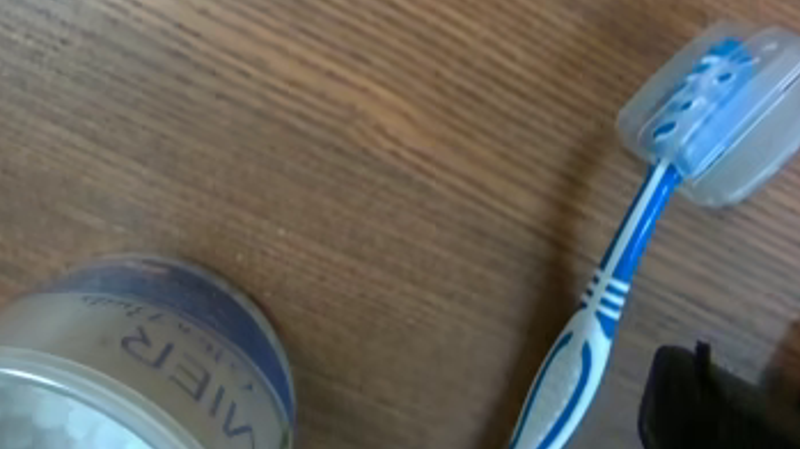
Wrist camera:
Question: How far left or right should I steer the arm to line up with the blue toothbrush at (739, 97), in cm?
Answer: Right 9.2 cm

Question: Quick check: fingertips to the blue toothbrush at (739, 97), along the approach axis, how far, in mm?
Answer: Roughly 68 mm

